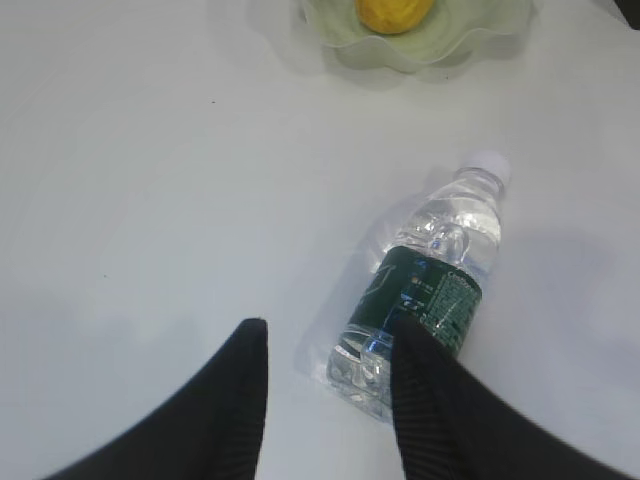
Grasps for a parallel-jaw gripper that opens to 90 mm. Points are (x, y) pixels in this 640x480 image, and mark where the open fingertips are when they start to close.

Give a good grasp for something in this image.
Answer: [[375, 240], [501, 301]]

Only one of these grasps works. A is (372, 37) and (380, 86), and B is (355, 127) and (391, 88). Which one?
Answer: A

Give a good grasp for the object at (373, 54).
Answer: [[388, 86], [395, 43]]

